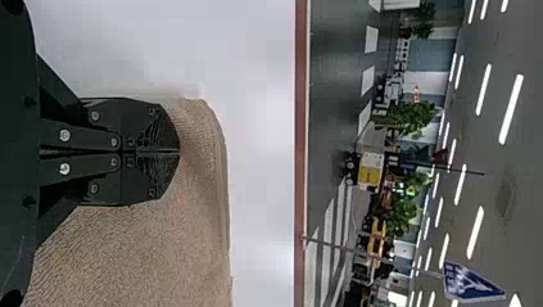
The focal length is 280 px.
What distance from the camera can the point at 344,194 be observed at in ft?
19.227

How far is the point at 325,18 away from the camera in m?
3.275

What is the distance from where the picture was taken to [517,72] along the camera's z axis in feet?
16.500

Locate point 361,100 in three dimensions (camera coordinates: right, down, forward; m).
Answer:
(2.105, -1.234, 6.490)

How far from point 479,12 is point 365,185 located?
8.078 m

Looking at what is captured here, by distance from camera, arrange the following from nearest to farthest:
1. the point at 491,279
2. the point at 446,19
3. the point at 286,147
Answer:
the point at 286,147 < the point at 491,279 < the point at 446,19

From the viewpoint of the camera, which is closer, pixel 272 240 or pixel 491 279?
pixel 272 240

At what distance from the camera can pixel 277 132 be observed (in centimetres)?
40.6

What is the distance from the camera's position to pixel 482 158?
20.907 feet

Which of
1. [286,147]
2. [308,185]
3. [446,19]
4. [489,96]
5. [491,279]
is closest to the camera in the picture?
[286,147]

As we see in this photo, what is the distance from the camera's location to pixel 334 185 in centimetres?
500.0

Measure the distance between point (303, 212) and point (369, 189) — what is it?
102.37 inches

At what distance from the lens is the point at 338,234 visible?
19.249ft

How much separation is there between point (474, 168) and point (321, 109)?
18.120ft

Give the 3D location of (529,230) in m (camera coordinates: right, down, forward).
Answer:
(3.529, 1.054, 3.766)

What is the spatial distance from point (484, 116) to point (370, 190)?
3730 millimetres

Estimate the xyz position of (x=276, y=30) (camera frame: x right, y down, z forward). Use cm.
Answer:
(0.7, -16.2, 36.2)

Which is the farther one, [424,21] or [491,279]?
[424,21]

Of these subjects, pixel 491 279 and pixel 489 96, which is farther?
pixel 489 96

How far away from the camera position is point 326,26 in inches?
132.01

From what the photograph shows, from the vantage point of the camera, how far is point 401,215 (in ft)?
33.184

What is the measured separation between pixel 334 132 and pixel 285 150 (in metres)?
4.206

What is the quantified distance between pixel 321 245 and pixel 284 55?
462.8 cm
